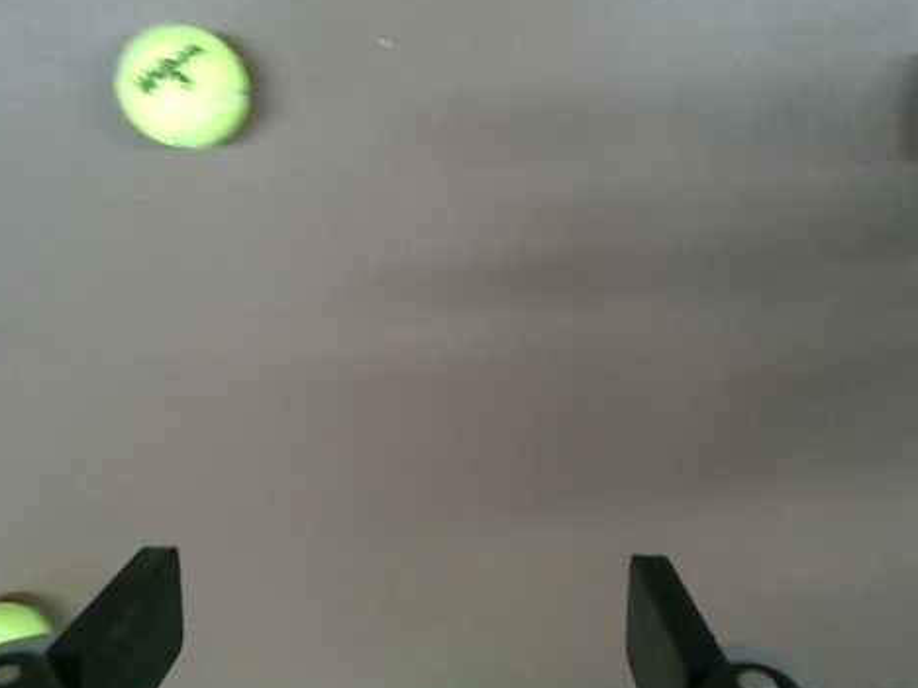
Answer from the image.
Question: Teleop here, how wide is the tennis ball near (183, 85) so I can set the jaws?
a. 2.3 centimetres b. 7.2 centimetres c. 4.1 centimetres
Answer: b

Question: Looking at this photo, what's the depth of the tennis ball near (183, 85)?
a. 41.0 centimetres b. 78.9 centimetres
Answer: a

